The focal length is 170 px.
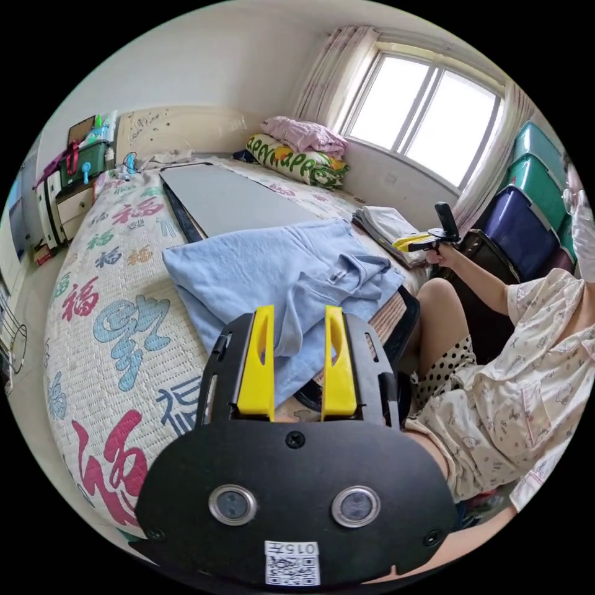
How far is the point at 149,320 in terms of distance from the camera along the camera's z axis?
330 millimetres

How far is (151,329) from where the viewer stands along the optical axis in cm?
31.5

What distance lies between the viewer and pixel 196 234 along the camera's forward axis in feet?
1.856

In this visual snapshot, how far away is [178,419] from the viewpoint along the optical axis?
216mm

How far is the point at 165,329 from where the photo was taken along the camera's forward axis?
320 millimetres

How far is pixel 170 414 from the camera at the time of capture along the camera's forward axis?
218mm
